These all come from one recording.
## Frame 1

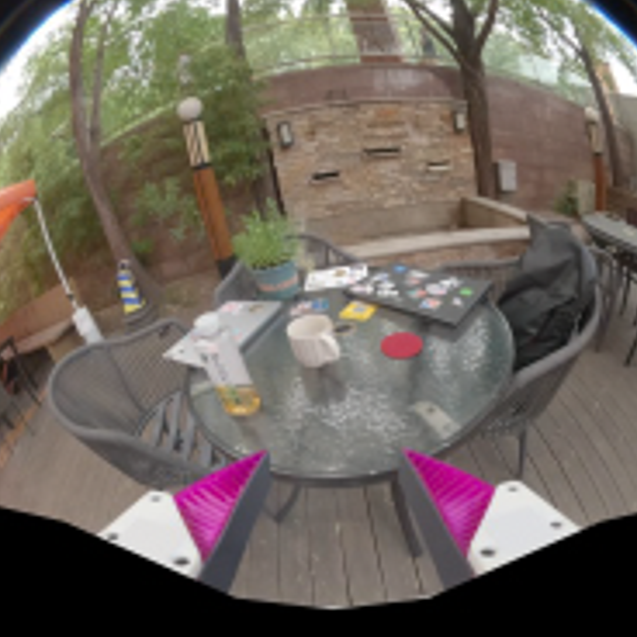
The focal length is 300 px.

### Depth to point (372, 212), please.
3.68 metres

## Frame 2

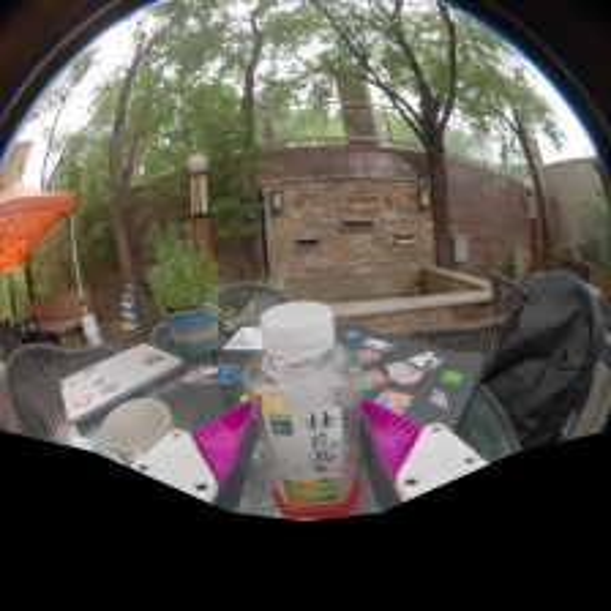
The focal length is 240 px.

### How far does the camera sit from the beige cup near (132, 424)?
0.19 metres

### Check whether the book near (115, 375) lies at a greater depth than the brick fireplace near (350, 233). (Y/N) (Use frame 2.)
N

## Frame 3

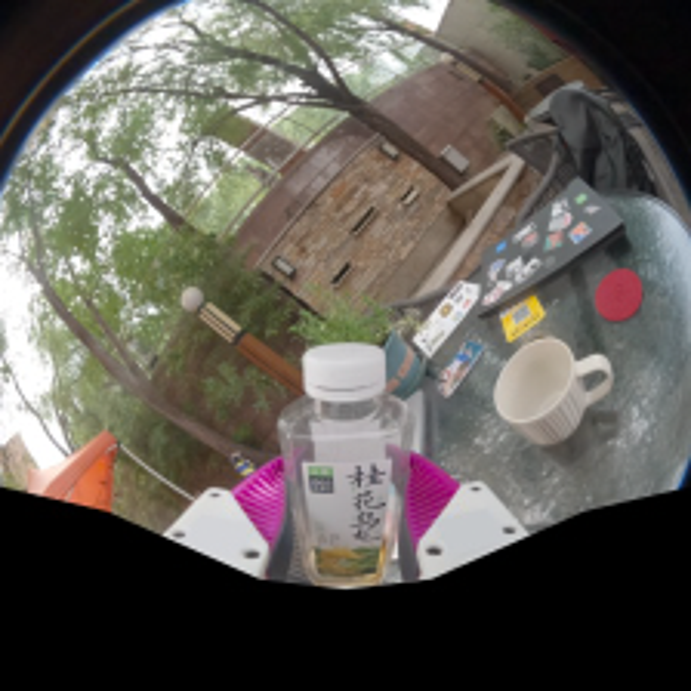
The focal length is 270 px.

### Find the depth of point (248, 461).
2.70 metres

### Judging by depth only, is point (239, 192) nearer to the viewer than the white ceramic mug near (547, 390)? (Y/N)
N

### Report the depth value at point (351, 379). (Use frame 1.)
0.57 metres

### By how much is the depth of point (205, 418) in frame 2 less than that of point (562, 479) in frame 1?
0.50 metres

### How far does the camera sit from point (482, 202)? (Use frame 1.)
3.11 metres

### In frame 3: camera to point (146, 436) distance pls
2.47 metres

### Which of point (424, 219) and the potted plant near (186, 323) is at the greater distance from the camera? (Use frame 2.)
point (424, 219)

